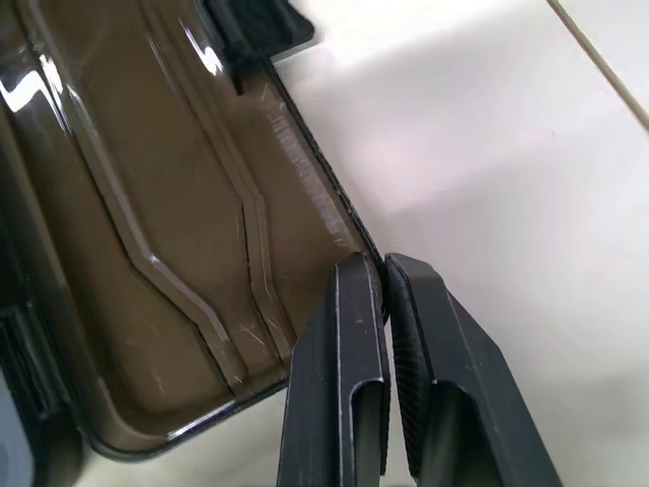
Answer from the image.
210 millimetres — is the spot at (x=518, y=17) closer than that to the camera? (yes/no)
yes
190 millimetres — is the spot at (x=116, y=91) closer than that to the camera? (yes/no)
yes
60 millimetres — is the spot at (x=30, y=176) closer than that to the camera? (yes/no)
no
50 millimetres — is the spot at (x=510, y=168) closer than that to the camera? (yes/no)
no
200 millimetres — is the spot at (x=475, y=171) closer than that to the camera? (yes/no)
yes
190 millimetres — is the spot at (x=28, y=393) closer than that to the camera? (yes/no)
yes
